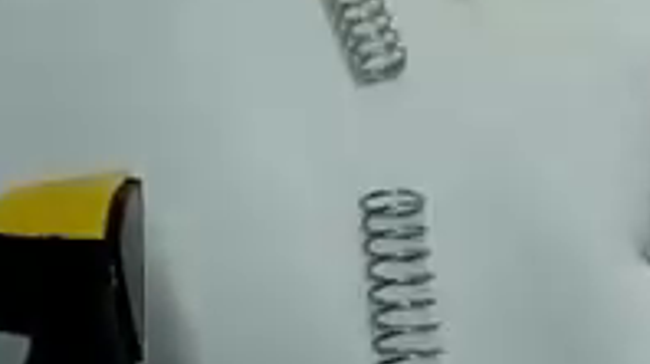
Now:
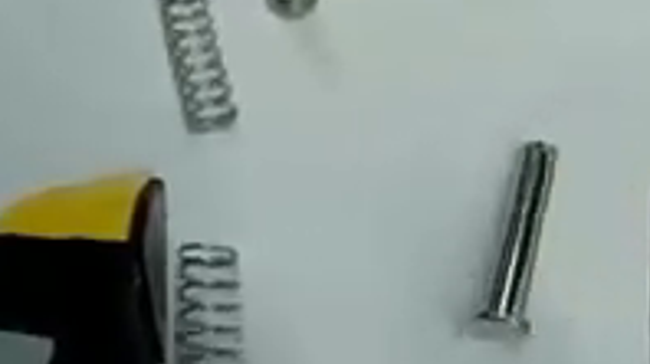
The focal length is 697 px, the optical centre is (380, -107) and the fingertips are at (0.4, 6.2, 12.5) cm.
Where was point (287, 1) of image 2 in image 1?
out of view
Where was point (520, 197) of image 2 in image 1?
out of view
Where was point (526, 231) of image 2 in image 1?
out of view
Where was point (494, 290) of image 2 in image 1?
out of view
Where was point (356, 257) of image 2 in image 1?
[534, 195]
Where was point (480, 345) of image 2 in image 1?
out of view
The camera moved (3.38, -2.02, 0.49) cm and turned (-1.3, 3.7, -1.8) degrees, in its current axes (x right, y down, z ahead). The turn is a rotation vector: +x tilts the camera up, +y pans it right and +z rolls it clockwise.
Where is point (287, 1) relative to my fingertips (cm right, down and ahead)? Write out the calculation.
Match in image 1: out of view, so can't triangulate
Depth by eye ≈ 22.0 cm
Right of the camera = (x - centre x) × depth / focal length = (287 - 380) × 22.0 / 697 = -2.9 cm
Down from the camera = (y - centre y) × depth / focal length = (1 - (-107)) × 22.0 / 697 = 3.4 cm
Offset = (right, down, depth) - fingertips = (-2.9, 3.4, 22.0) - (0.4, 6.2, 12.5) = (-3.3, -2.8, 9.5) cm
If I closed now, would that point be between the fingertips? no
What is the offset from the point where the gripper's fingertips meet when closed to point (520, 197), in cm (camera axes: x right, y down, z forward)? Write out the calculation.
Match in image 1: out of view, so can't triangulate
Depth by eye ≈ 18.2 cm
Right of the camera ≈ 4.0 cm
Down from the camera ≈ 8.7 cm
Offset = (right, down, depth) - fingertips = (4.0, 8.7, 18.2) - (0.4, 6.2, 12.5) = (3.6, 2.5, 5.7) cm
If I closed now, would that point be between the fingertips? no
